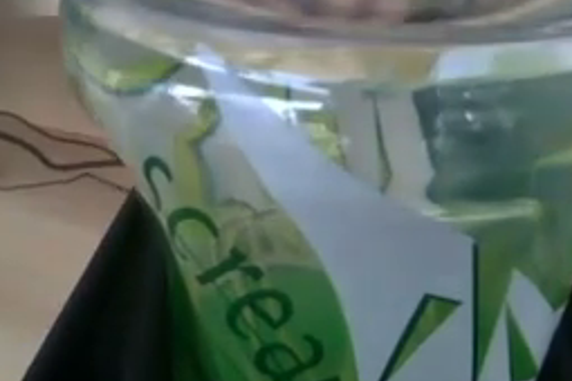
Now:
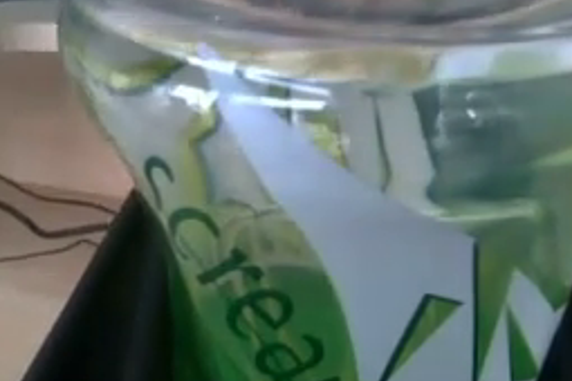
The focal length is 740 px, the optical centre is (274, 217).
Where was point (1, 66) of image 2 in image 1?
[20, 25]
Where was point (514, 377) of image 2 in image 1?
on the gripper
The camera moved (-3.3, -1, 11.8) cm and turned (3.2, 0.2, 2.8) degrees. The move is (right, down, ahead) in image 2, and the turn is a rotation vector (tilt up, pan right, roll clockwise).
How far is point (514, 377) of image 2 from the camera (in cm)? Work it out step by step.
In image 1: it moves with the camera, so can't triangulate
Estimated depth ≈ 8.4 cm
